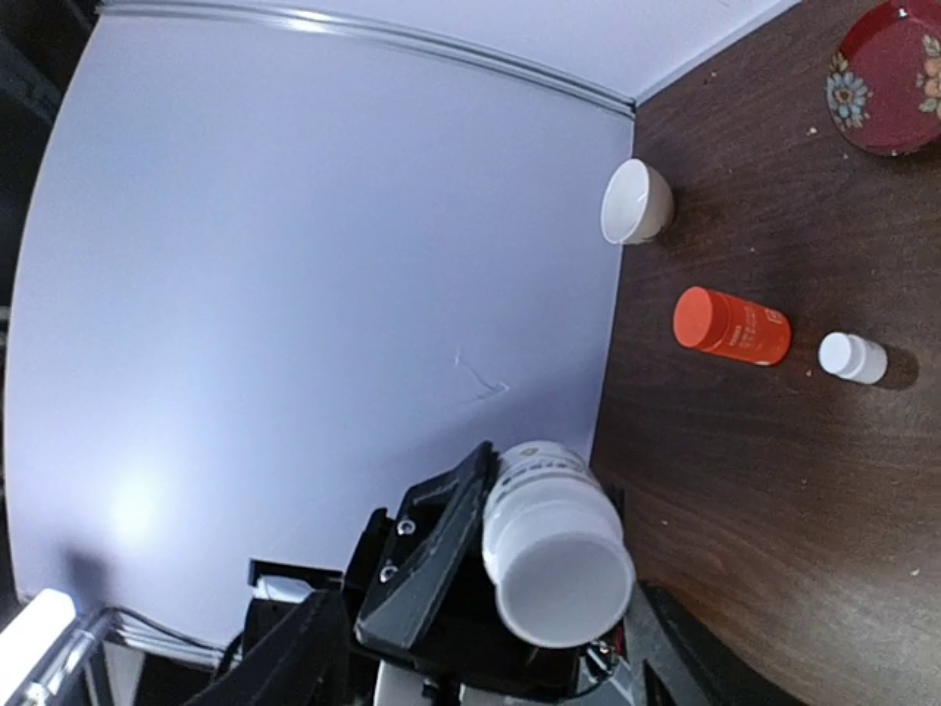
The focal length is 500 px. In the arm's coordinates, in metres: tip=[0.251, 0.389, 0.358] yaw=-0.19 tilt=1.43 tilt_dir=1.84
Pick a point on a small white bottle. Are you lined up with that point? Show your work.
Small white bottle: at (847, 356)
Going straight down, the gripper lands at: (512, 617)
Gap right in the image ≈ -0.041 m, after correcting for the viewing angle (in raw pixels, the point is right of the landing spot)
Gap up in the image ≈ 0.155 m
Image right, in the arm's axes = (cos(yaw), sin(yaw)) = (cos(-0.19), sin(-0.19)) = (0.982, -0.189)
Image up, in the arm's axes = (-sin(yaw), cos(yaw)) = (0.189, 0.982)
Move = gap right × image right + gap up × image up = -0.041 × (0.982, -0.189) + 0.155 × (0.189, 0.982) = (-0.011, 0.160) m
Target = tip + move = (0.251, 0.389) + (-0.011, 0.160) = (0.240, 0.549) m
Length of the move = √((-0.011)² + 0.160²) = 0.160 m
Lined up (within 0.02 m)? 0.160 ≥ 0.02, so no
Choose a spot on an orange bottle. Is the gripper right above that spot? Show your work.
Orange bottle: at (713, 322)
Going straight down, the gripper lands at: (512, 617)
Gap right in the image ≈ -0.110 m, after correcting for the viewing angle (in raw pixels, the point is right of the landing spot)
Gap up in the image ≈ 0.231 m
Image right, in the arm's axes = (cos(yaw), sin(yaw)) = (cos(-0.19), sin(-0.19)) = (0.982, -0.189)
Image up, in the arm's axes = (-sin(yaw), cos(yaw)) = (0.189, 0.982)
Move = gap right × image right + gap up × image up = -0.110 × (0.982, -0.189) + 0.231 × (0.189, 0.982) = (-0.064, 0.248) m
Target = tip + move = (0.251, 0.389) + (-0.064, 0.248) = (0.187, 0.637) m
Length of the move = √((-0.064)² + 0.248²) = 0.256 m
Lined up (within 0.02 m)? 0.256 ≥ 0.02, so no
